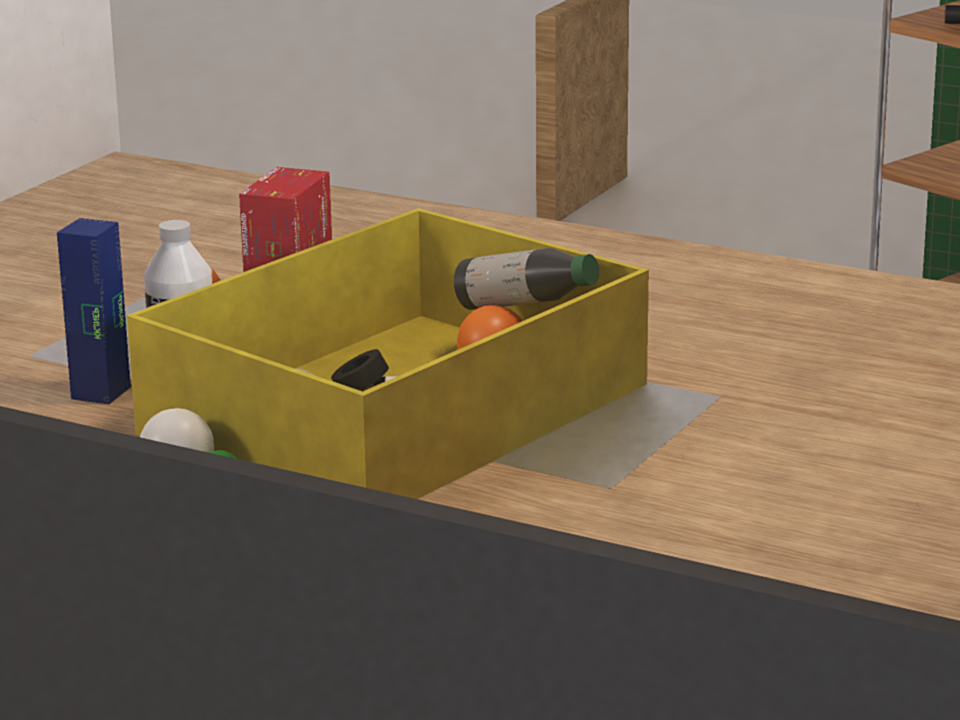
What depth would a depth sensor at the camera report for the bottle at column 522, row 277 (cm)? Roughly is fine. Approximately 224 centimeters.
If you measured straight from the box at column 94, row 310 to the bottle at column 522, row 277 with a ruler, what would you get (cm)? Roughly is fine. Approximately 41 centimeters.
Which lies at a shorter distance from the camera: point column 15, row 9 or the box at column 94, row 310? The box at column 94, row 310.
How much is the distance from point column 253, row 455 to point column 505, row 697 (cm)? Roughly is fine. Approximately 59 centimeters.
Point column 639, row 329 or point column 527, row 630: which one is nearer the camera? Point column 527, row 630.
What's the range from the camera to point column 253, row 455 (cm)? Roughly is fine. Approximately 207 centimeters.
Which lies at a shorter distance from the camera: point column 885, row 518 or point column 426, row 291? Point column 885, row 518.
